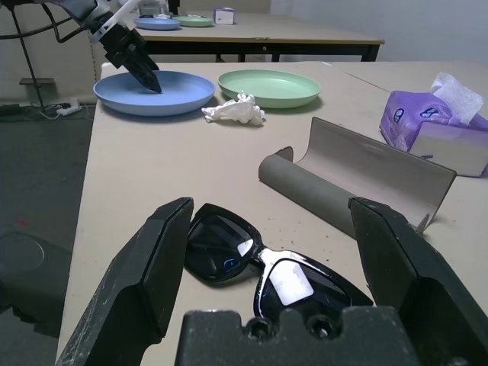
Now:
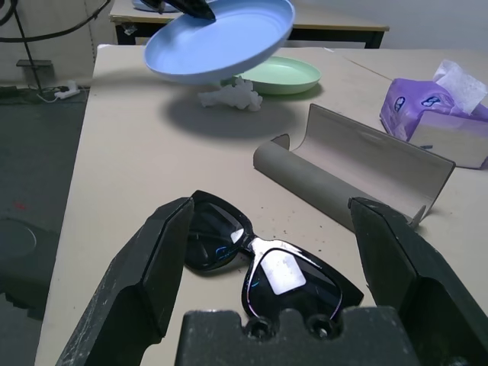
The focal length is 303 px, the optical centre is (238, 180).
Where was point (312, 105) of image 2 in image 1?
[314, 118]
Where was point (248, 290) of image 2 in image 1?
[260, 300]
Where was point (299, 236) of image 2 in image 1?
[307, 247]
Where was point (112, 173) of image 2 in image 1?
[121, 188]
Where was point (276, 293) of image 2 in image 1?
[285, 303]
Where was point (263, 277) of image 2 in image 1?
[271, 287]
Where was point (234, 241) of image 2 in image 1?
[243, 252]
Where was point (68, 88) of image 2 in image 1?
[70, 105]
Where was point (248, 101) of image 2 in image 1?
[251, 115]
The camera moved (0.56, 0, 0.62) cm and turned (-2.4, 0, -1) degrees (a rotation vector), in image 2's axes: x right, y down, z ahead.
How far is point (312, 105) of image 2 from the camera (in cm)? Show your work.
In image 1: (314, 118)
Lens distortion: small
Without the rotation = (314, 118) rotated by (2.4, 0, 1) degrees = (316, 106)
Parallax in x = 316 - 312 = 4 px, too small to triangulate
Estimated depth ~ 32.9 cm
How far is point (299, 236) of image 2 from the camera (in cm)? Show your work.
In image 1: (307, 247)
Lens distortion: small
Without the rotation = (307, 247) rotated by (2.4, 0, 1) degrees = (305, 235)
Parallax in x = 305 - 299 = 6 px, too small to triangulate
Estimated depth ~ 23.6 cm
